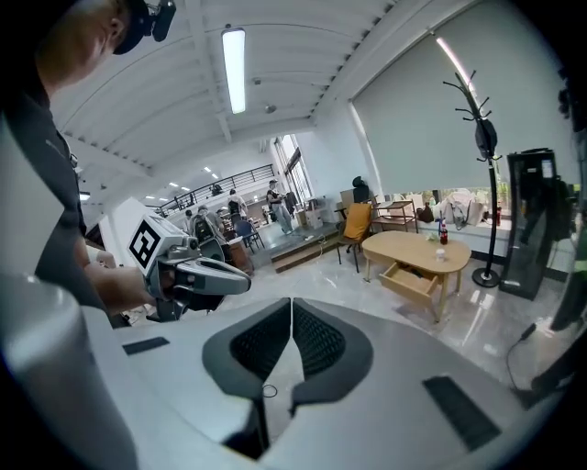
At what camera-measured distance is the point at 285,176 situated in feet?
15.99

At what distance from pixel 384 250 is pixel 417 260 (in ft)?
1.08

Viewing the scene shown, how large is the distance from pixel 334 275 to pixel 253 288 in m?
1.31

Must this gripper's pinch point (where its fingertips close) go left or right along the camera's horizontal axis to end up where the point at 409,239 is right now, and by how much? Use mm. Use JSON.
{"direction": "right", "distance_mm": 1109}

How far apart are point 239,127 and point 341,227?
108.02 inches

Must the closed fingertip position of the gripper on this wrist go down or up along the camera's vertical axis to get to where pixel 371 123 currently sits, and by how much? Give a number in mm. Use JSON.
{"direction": "up", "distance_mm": 1849}

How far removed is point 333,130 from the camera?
2413mm

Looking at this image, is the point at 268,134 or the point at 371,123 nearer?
the point at 371,123

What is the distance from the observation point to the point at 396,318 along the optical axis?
0.86 meters

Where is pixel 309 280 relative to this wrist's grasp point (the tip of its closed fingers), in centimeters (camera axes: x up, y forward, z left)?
(-63.4, 178.8, -23.0)

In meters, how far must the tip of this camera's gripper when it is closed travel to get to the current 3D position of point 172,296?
0.19

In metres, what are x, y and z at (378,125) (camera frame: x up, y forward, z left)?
(1.701, 1.679, -1.346)

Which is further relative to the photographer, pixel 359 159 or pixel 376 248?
pixel 359 159

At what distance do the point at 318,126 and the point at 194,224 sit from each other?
3.22m

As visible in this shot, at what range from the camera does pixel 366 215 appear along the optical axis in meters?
1.66

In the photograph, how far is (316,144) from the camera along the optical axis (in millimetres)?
3143

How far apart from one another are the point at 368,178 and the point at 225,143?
283.8 centimetres

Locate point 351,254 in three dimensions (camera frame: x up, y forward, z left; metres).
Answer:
(-0.377, 2.179, -0.958)

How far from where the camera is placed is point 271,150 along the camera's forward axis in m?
4.50

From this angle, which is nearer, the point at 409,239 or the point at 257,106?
the point at 409,239

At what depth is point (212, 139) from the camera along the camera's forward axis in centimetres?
228.1

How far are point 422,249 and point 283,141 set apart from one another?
5.40m

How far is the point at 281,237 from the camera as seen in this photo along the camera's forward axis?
3834mm

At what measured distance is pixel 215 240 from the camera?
1.59 meters

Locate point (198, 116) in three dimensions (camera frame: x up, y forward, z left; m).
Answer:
(1.810, 1.522, 1.487)

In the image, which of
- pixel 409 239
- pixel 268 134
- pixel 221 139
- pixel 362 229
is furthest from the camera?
pixel 268 134

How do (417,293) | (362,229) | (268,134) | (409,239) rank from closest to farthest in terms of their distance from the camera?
1. (417,293)
2. (409,239)
3. (362,229)
4. (268,134)
